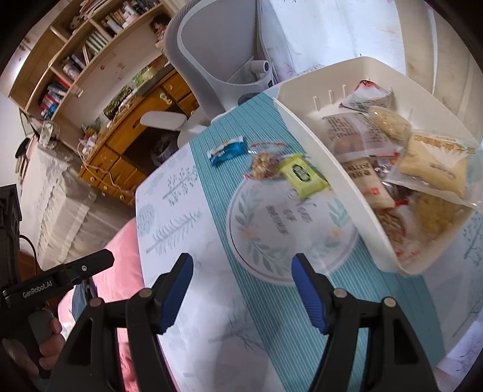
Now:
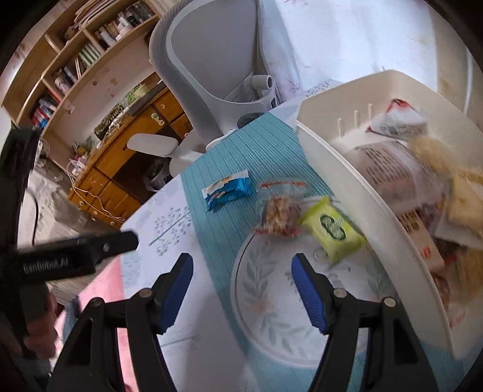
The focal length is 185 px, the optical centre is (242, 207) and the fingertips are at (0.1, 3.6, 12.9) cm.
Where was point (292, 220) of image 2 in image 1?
[271, 168]
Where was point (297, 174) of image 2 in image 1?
[278, 137]
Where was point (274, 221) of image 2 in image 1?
[258, 168]
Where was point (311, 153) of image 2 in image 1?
[288, 123]
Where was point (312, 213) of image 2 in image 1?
[287, 163]
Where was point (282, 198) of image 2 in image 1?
[264, 153]
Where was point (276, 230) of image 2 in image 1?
[259, 174]
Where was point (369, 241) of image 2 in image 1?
[331, 185]
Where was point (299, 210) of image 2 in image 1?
[277, 161]
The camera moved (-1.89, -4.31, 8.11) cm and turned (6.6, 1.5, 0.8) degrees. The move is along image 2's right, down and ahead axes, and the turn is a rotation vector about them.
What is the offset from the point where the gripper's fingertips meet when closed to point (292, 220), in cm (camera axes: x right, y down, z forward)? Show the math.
Match in image 1: (271, 168)
Lens distortion: too large to triangulate
Estimated depth: about 19.9 cm
Right of the camera = (x - centre x) * depth / focal length = (292 - 242) * 19.9 / 185 = 5.4 cm
Down from the camera = (y - centre y) * depth / focal length = (220 - 207) * 19.9 / 185 = 1.4 cm
From the fingertips = (right, down, depth) - fingertips = (5.4, 1.4, 19.9) - (0.1, 3.6, 12.9) = (5.3, -2.2, 7.0) cm
Between the fingers? no
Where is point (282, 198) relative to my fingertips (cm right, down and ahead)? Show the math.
Match in image 1: (264, 153)
Lens distortion: small
Without the rotation = (264, 153) rotated by (-6.6, -1.5, -0.8) degrees = (258, 175)
Parallax in x = 258 - 282 = -24 px
Pixels from centre = 258 - 242 = 16 px
Depth = (focal length * move right - pixels from centre * move ahead) / parallax = (185 * (-1.89) - 16 * 8.11) / (-24) = (-349.65 - 129.76) / (-24) = -479.41 / (-24) = 20.0 cm
Right of the camera = (x - centre x) * depth / focal length = (282 - 242) * 20.0 / 185 = 4.3 cm
Down from the camera = (y - centre y) * depth / focal length = (198 - 207) * 20.0 / 185 = -1.0 cm
From the fingertips = (right, down, depth) - fingertips = (4.3, -1.0, 20.0) - (0.1, 3.6, 12.9) = (4.2, -4.6, 7.1) cm
Between the fingers? no
